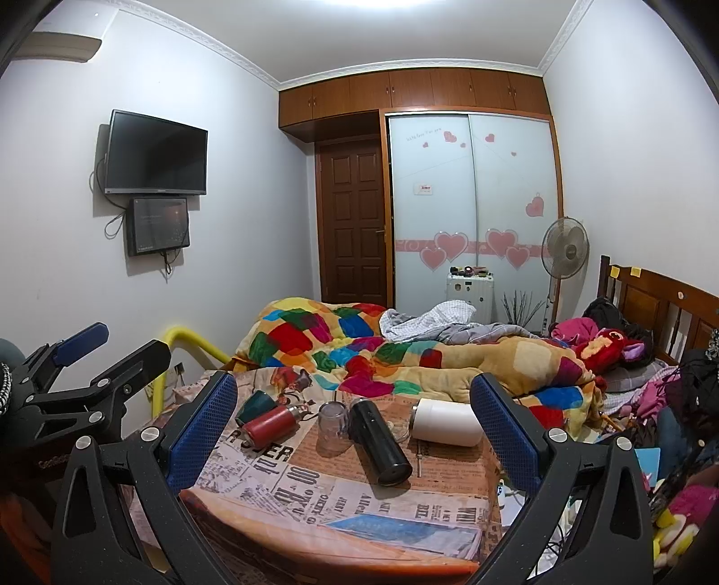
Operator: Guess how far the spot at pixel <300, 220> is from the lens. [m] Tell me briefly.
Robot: The distance from the camera to the spot at pixel <300, 220> is 2.961 m.
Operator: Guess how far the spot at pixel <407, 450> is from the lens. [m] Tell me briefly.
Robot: The distance from the camera to the spot at pixel <407, 450> is 0.473 m.
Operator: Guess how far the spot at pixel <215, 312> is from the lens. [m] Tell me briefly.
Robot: The distance from the camera to the spot at pixel <215, 312> is 1.749 m.
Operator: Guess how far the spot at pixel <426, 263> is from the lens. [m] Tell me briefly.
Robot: The distance from the camera to the spot at pixel <426, 263> is 2.286 m.
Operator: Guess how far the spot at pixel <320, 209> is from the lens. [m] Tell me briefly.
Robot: The distance from the camera to the spot at pixel <320, 209> is 3.082 m.
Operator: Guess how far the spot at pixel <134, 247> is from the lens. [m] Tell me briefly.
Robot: The distance from the camera to the spot at pixel <134, 247> is 1.040 m.
